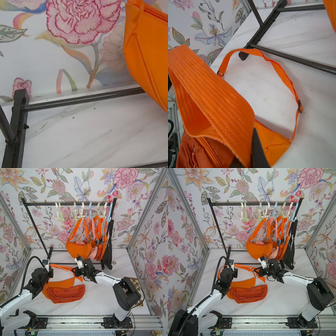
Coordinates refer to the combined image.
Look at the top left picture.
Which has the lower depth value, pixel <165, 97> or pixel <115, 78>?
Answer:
Pixel <165, 97>.
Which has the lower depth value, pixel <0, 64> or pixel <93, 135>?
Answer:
Pixel <93, 135>.
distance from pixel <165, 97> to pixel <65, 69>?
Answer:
Roughly 25.9 centimetres.
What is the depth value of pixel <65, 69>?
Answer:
Roughly 53.0 centimetres.
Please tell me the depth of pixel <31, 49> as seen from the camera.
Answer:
Roughly 50.0 centimetres.
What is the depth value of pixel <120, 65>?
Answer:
Roughly 54.5 centimetres.
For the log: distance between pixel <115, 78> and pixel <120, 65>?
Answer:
Roughly 3.2 centimetres.
